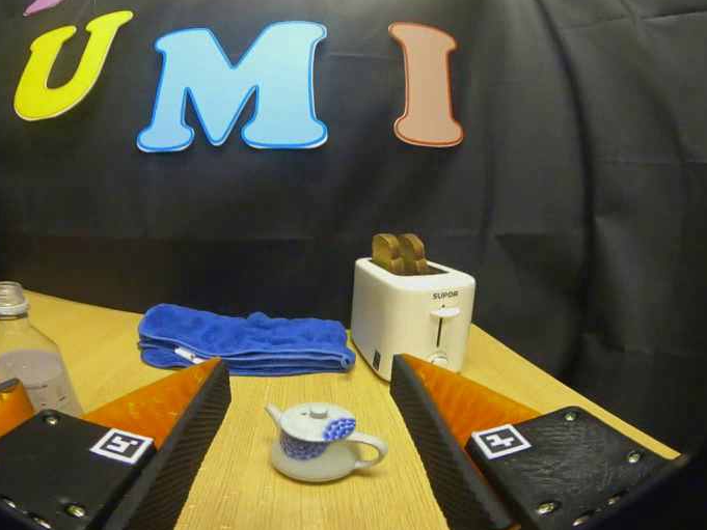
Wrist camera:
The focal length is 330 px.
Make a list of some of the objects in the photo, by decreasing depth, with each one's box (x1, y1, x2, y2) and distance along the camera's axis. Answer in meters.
brown letter I: [389, 23, 463, 147]; 0.585 m
blue letter M: [137, 22, 327, 152]; 0.547 m
blue towel: [138, 304, 355, 375]; 0.430 m
white toaster: [351, 258, 474, 380]; 0.355 m
small white teapot: [266, 402, 387, 482]; 0.190 m

